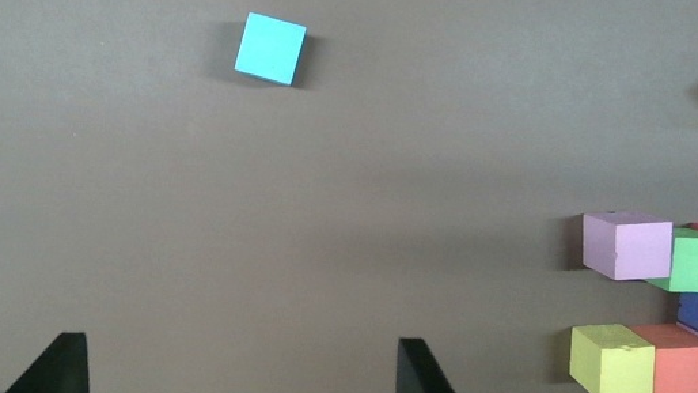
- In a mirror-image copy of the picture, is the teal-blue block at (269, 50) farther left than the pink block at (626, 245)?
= no
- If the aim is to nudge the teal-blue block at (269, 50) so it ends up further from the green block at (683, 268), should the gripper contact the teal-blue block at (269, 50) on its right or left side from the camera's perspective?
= right
